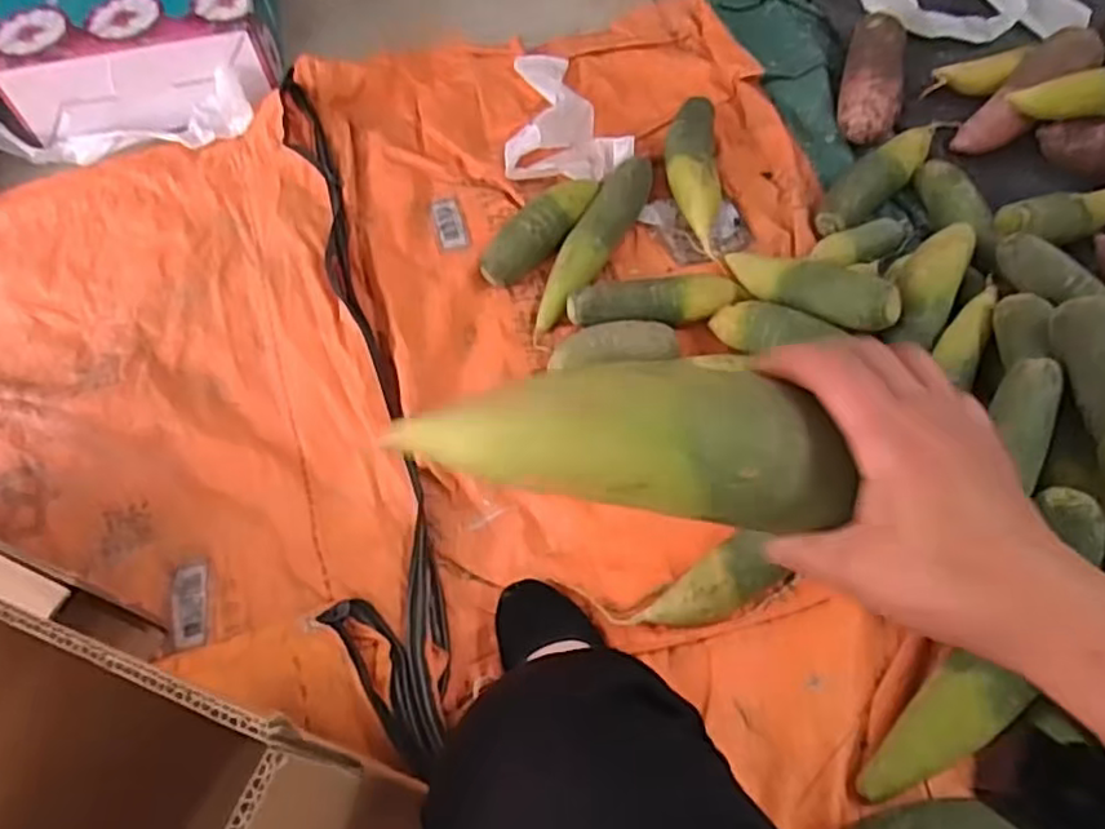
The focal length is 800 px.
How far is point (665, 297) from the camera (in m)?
0.890
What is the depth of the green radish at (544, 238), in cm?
97.4
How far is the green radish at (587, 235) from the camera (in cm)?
96.8
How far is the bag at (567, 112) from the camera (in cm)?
108.1
